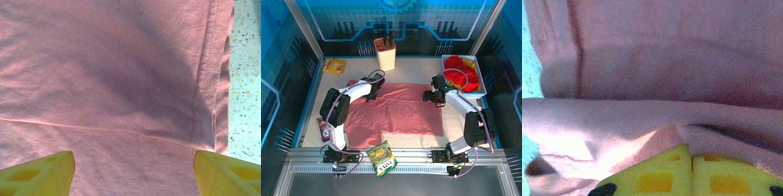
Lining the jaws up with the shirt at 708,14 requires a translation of 0.7 cm right and 4.3 cm up.
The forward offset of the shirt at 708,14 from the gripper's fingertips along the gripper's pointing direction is 5.1 cm.
